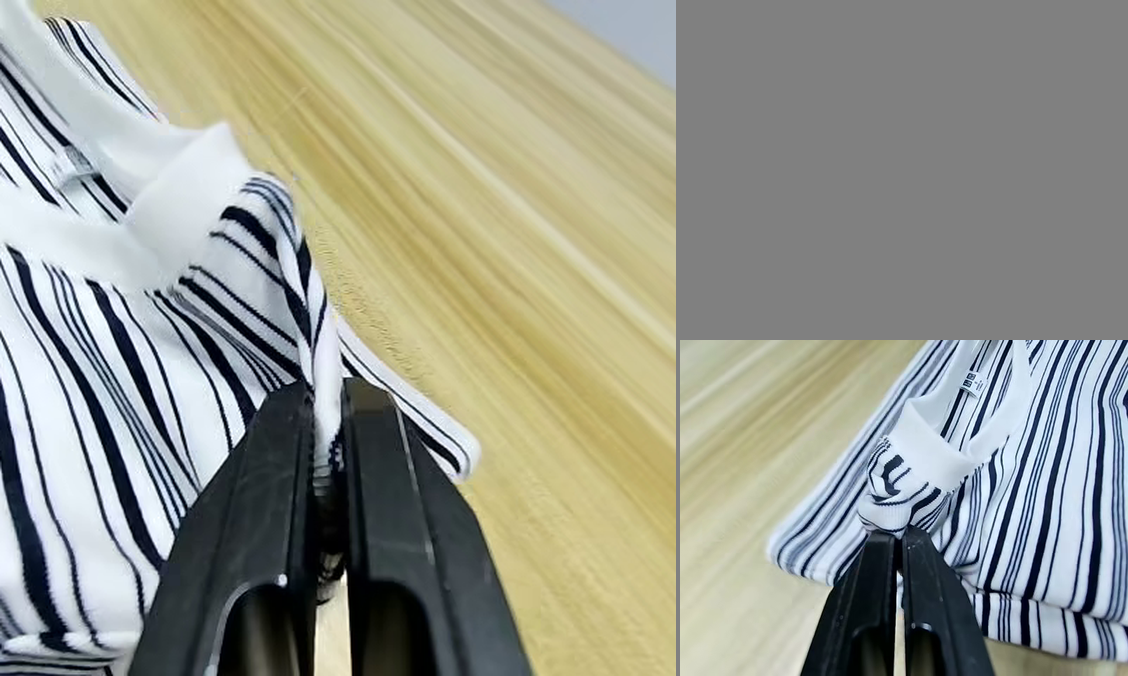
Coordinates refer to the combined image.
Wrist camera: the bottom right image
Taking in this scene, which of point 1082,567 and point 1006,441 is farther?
point 1006,441

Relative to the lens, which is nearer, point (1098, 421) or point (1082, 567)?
point (1082, 567)

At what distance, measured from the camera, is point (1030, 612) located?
0.10 meters

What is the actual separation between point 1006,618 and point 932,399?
14.3 centimetres

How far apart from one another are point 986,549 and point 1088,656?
0.06 metres

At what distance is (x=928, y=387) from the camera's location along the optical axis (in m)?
0.17

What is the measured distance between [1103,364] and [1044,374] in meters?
0.05

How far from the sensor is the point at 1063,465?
4.99 inches

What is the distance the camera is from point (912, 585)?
0.199 feet

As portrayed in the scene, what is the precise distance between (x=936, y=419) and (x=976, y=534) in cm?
8.6

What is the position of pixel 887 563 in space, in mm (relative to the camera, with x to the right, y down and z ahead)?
(-6, 14, 66)

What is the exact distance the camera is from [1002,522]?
0.12m

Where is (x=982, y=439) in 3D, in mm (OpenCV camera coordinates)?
(50, -52, 138)

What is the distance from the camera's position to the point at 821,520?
0.13 meters

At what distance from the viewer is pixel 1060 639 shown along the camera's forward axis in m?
0.09

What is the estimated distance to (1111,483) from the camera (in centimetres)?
12.0

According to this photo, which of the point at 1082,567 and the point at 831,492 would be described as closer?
the point at 1082,567
